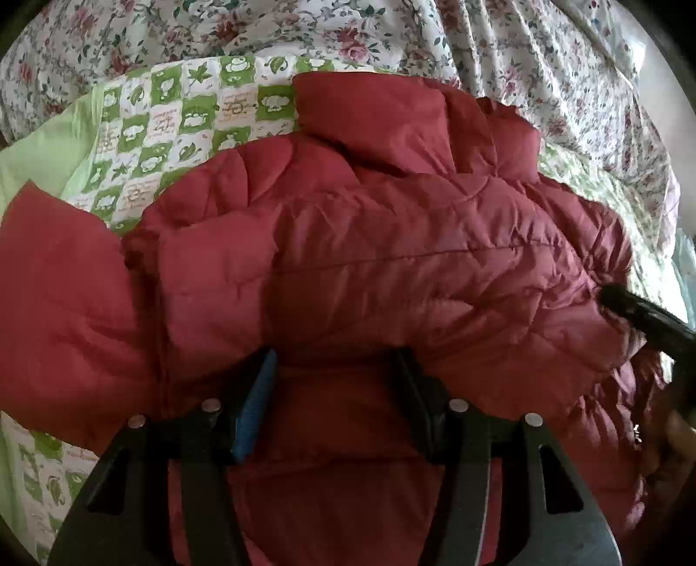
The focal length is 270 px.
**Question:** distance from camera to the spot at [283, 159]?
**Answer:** 16.5 centimetres

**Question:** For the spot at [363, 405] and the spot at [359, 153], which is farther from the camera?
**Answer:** the spot at [359, 153]

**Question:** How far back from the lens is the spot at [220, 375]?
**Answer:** 10.0 centimetres

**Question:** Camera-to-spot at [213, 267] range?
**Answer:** 9.8 centimetres

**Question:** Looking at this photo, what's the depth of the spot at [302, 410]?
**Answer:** 9.7 centimetres

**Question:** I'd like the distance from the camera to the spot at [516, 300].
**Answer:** 11.5 centimetres

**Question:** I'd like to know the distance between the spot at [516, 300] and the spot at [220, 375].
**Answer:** 14.5 centimetres

